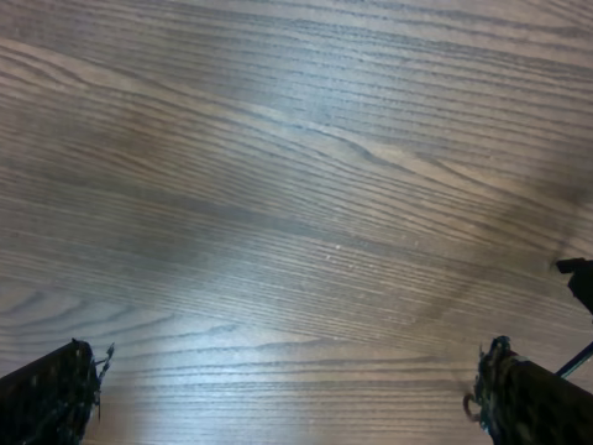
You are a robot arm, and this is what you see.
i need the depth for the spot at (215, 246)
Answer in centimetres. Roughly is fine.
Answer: 29 cm
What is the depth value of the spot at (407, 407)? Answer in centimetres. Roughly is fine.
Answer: 37 cm
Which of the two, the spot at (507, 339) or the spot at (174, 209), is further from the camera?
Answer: the spot at (507, 339)
